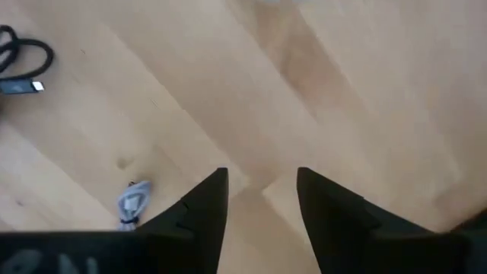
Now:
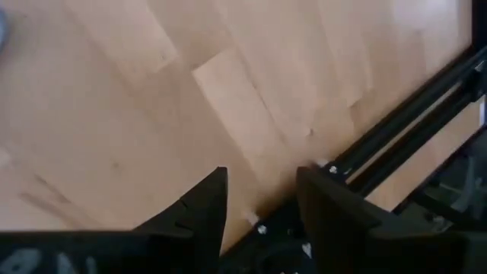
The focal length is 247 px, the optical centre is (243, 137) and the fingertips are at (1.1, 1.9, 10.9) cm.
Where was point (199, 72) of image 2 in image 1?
[267, 190]
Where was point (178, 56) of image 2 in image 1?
[251, 182]
